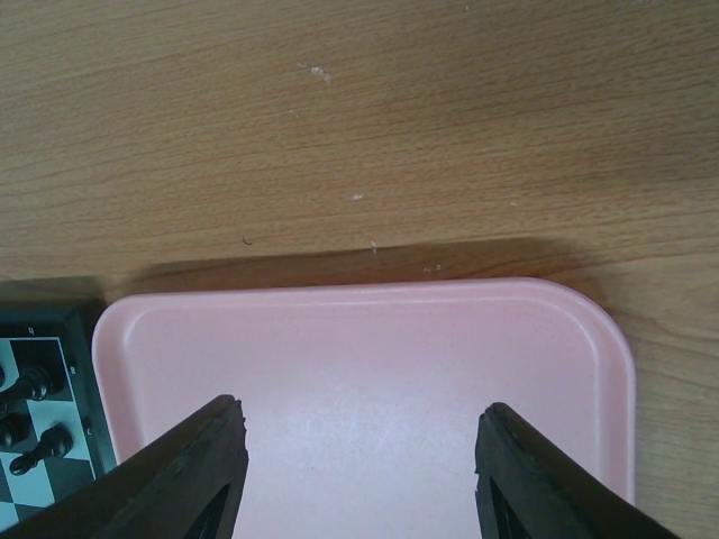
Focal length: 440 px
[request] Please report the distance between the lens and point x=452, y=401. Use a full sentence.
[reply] Point x=452, y=401 has a depth from the camera of 0.169 meters.
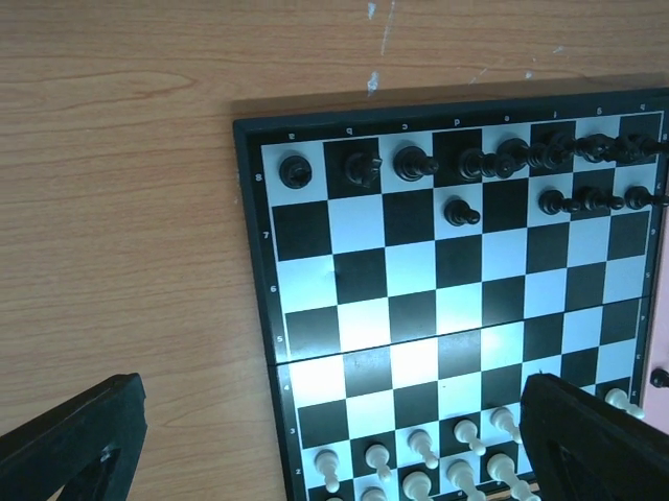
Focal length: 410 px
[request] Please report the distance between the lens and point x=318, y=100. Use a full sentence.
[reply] Point x=318, y=100 has a depth from the camera of 0.231 meters.
